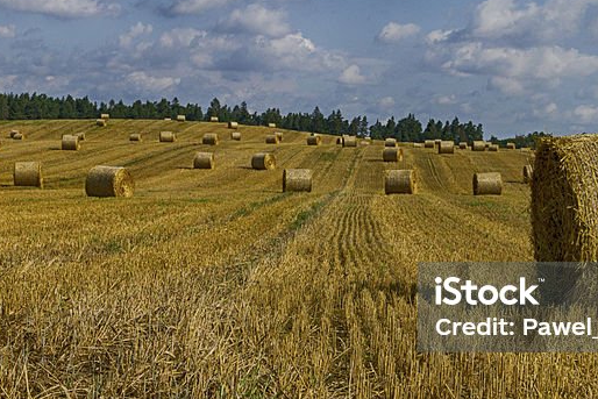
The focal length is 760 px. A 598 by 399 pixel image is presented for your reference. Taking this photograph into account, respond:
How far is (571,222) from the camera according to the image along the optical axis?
30.6ft

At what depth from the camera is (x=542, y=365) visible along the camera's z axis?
6.43 m

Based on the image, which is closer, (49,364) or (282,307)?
(49,364)

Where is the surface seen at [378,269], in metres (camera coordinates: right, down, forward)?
(1.21, 1.05, 11.58)

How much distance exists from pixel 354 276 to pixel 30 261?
15.6 ft

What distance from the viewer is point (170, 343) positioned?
6602mm

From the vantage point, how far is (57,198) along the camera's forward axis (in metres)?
24.8

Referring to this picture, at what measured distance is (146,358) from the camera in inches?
250

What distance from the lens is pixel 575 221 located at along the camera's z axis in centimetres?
923

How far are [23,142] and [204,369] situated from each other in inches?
1963

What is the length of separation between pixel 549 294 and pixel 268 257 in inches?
185

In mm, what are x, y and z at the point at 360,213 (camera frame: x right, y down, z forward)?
(1736, 392, 21659)

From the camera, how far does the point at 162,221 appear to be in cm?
1804

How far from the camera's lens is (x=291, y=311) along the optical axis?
8.48m

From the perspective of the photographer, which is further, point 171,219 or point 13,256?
point 171,219

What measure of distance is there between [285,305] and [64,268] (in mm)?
3725

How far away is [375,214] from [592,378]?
1501cm

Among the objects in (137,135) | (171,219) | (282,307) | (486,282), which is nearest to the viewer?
(282,307)

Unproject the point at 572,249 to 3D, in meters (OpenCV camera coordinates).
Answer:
(3.31, 0.60, 9.22)

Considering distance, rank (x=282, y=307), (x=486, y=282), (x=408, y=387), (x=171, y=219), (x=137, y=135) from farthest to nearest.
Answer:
(x=137, y=135) → (x=171, y=219) → (x=486, y=282) → (x=282, y=307) → (x=408, y=387)

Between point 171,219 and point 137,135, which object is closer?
point 171,219

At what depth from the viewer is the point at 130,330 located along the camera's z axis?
6961 millimetres

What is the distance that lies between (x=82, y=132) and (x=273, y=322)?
57.7 m
